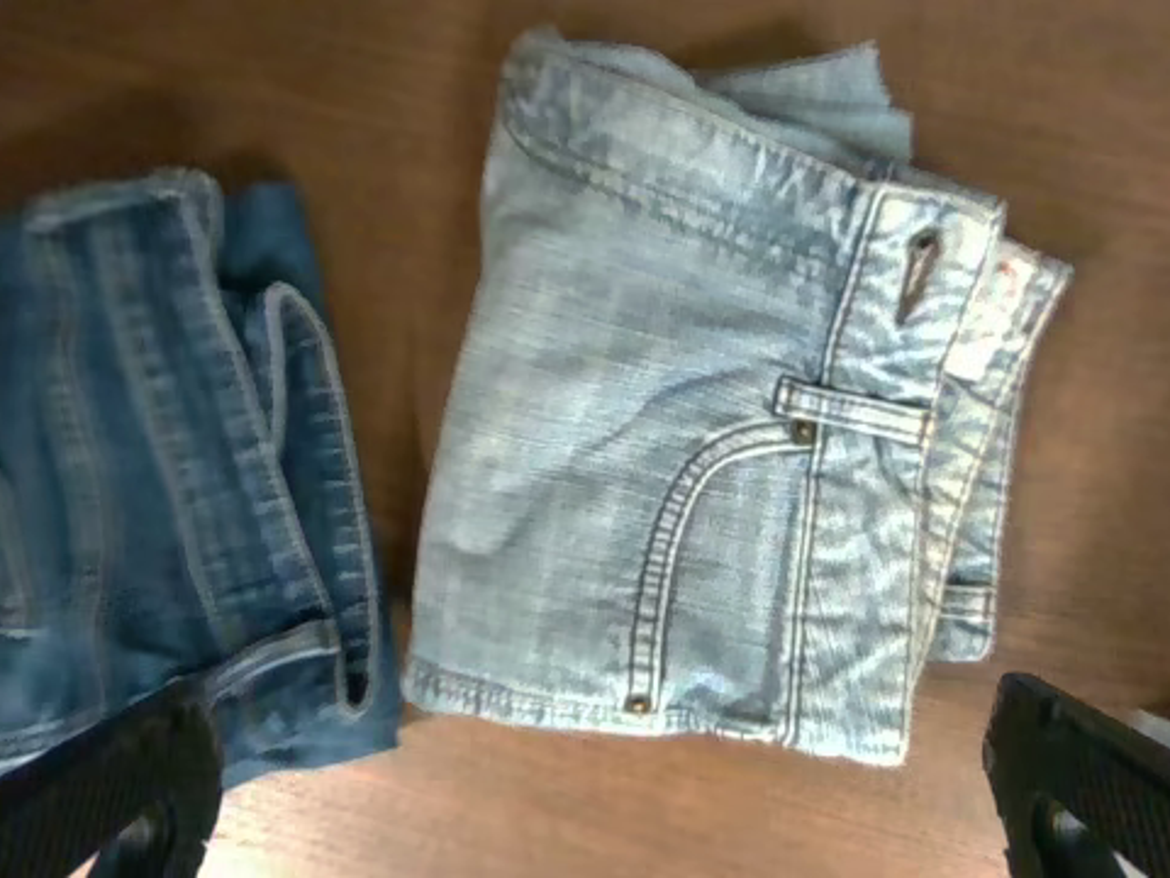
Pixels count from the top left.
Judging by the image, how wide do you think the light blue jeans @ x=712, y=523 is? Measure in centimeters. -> 19.3 centimeters
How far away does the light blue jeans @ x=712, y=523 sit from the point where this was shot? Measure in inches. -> 10.9 inches or so.
